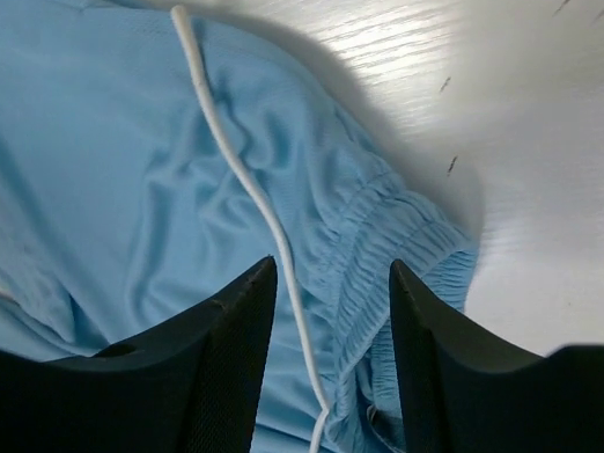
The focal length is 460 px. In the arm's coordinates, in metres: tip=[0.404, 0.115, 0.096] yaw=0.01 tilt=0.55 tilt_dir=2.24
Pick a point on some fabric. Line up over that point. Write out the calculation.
Fabric: pixel (111, 219)
Going straight down, the gripper lands at: (376, 211)
Offset right in the image ~ -0.187 m
Offset up in the image ~ -0.049 m
Image right, in the arm's axes = (cos(yaw), sin(yaw)) = (cos(0.01), sin(0.01)) = (1.000, 0.010)
Image up, in the arm's axes = (-sin(yaw), cos(yaw)) = (-0.010, 1.000)
Move = offset right * image right + offset up * image up = -0.187 * (1.000, 0.010) + (-0.049) * (-0.010, 1.000) = (-0.187, -0.051) m
Target = tip + move = (0.404, 0.115) + (-0.187, -0.051) = (0.217, 0.064) m
Distance to move = sqrt((-0.187)**2 + (-0.051)**2) = 0.194 m
Lined up to begin with (within 0.02 m)? 0.194 >= 0.02, so no
